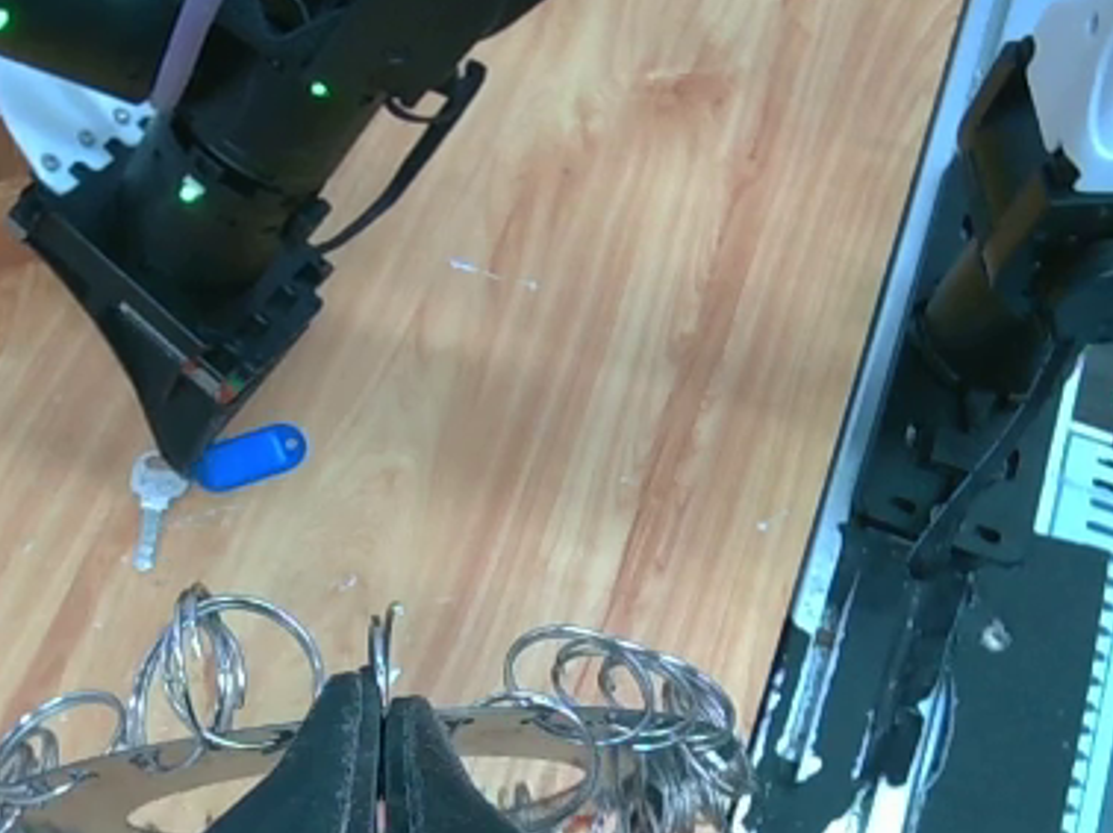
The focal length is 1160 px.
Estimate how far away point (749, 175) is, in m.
0.535
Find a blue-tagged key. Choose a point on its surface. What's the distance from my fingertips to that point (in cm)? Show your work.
Where the fingertips would meet: pixel (380, 710), depth ≈ 14.9 cm
Blue-tagged key: pixel (260, 454), depth ≈ 47.8 cm
Forward = object depth - fingertip depth = 47.8 - 14.9 = 32.9 cm
Right of the fingertips ≈ -5.1 cm
Down from the fingertips ≈ -6.5 cm
Straight-line distance = √(forward² + right² + down²) = √(32.9² + (-5.1)² + (-6.5)²) = 33.9 cm
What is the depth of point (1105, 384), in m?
0.496
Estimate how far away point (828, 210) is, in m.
0.529
